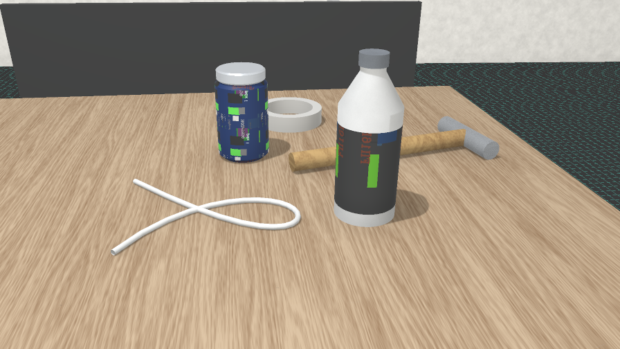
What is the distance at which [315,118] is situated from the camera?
831 mm

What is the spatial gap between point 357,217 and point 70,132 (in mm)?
487

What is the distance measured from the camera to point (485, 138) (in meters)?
0.734

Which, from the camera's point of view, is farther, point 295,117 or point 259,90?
point 295,117

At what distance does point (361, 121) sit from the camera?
521mm

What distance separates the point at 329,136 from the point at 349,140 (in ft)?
0.888

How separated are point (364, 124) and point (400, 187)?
15.9 centimetres

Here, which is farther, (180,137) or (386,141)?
(180,137)

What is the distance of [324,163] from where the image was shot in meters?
0.691

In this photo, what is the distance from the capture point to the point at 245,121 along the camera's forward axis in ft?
2.246

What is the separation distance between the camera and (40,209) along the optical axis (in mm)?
594

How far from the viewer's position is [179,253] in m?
0.520

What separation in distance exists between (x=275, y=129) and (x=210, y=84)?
1.540ft

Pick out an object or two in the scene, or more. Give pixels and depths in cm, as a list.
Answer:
- hammer (409, 145): 73.1 cm
- bottle (368, 145): 53.0 cm

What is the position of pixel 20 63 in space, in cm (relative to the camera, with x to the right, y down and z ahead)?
(-62.2, -23.9, 115.1)

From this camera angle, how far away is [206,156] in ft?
2.406

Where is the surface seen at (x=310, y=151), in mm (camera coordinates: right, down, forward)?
(0, -29, 687)

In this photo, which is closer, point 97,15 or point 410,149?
point 410,149
